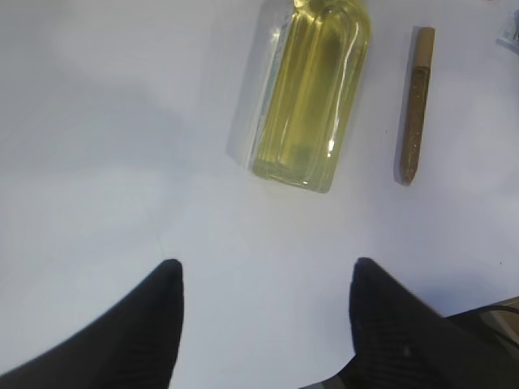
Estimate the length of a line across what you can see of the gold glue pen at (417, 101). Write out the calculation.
True span ~ 12.8 cm
Edges: (406, 184), (427, 27)
Span in the image = sqrt((427 - 406)**2 + (184 - 27)**2) = 158 px
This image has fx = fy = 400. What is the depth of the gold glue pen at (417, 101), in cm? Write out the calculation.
Depth = focal length * true span / span in the image = 400 * 12.8 / 158 = 32.4 cm
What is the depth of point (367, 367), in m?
0.10
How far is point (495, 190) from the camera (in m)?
0.35
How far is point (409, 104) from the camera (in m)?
0.33
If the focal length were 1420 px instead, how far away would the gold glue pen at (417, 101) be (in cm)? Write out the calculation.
Depth = focal length * true span / span in the image = 1420 * 12.8 / 158 = 115.0 cm
